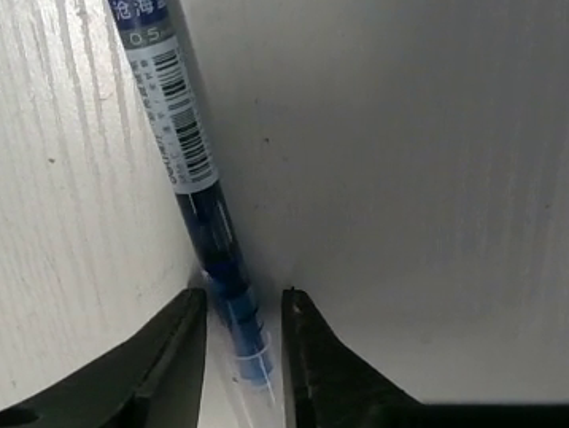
Input: Which one's further back, the spot at pixel (56, 416) or the spot at pixel (261, 363)? Answer in a sentence.
Output: For the spot at pixel (56, 416) versus the spot at pixel (261, 363), the deeper object is the spot at pixel (261, 363).
Input: please estimate depth for the spot at pixel (436, 180)
Measure in cm. Answer in a sentence.
Output: From the viewpoint of this photo, the spot at pixel (436, 180) is 13.5cm away.
Input: what depth is the spot at pixel (151, 37) at
Measure in cm. Answer in a sentence.
Output: The distance between the camera and the spot at pixel (151, 37) comes out to 11.4cm.
Input: How distant is the spot at pixel (193, 199) from the spot at pixel (56, 416) (cm)? Answer in a sentence.
Output: The distance separating the spot at pixel (56, 416) and the spot at pixel (193, 199) is roughly 6.4cm.
Input: How far back from the lens is the spot at pixel (348, 396) (cm)? Answer in a sentence.
Output: The z-distance from the camera to the spot at pixel (348, 396) is 8.3cm.
Input: The spot at pixel (10, 309) and the spot at pixel (193, 199): which of them is farther from the lens? Answer in a sentence.
Output: Of the pair the spot at pixel (10, 309) and the spot at pixel (193, 199), the one farther out is the spot at pixel (10, 309).
Input: distance between the spot at pixel (261, 363) and the spot at pixel (348, 396) (cm)? Answer in a sentence.
Output: The spot at pixel (261, 363) and the spot at pixel (348, 396) sit about 7.8cm from each other.
Input: distance the spot at pixel (151, 37) and the spot at pixel (436, 180)
Measure in cm. Answer in a sentence.
Output: The actual distance between the spot at pixel (151, 37) and the spot at pixel (436, 180) is close to 6.5cm.
